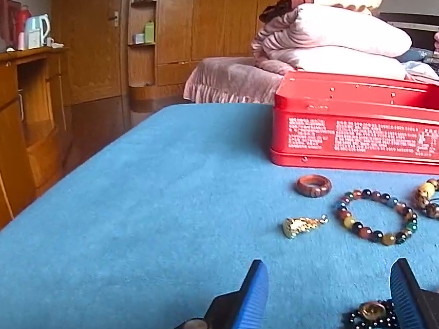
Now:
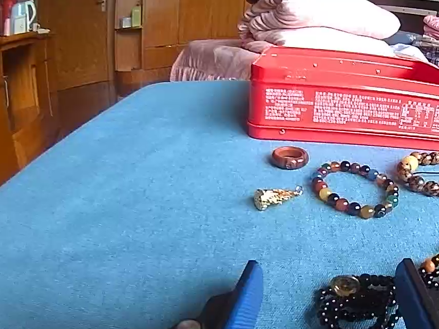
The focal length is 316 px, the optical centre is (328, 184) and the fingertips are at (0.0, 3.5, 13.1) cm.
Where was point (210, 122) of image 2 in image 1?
[234, 148]
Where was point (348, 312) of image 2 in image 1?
out of view
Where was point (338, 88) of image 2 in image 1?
[358, 118]
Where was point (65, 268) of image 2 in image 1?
[103, 292]
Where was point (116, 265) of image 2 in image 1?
[154, 290]
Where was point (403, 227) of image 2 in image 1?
[422, 253]
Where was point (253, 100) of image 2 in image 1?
[277, 128]
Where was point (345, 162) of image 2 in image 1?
[366, 190]
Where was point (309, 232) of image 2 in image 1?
[337, 259]
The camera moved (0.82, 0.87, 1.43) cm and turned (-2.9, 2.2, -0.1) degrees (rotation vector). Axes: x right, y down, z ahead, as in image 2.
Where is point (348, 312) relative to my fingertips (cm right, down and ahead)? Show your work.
Same point in image 1: out of view, so can't triangulate
Depth ≈ 12.0 cm
Right of the camera ≈ 0.8 cm
Down from the camera ≈ 5.1 cm
From the fingertips = (right, down, depth) - fingertips = (0.8, 5.1, 12.0) - (0.0, 3.5, 13.1) = (0.8, 1.6, -1.1) cm
Is that point where the fingertips would close? maybe
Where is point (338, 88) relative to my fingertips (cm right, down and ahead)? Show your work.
Same point in image 1: (358, 118)
Lens distortion: too large to triangulate
Depth ≈ 26.8 cm
Right of the camera ≈ 0.8 cm
Down from the camera ≈ -8.5 cm
From the fingertips = (right, down, depth) - fingertips = (0.8, -8.5, 26.8) - (0.0, 3.5, 13.1) = (0.8, -12.0, 13.7) cm
Is that point where the fingertips would close? no
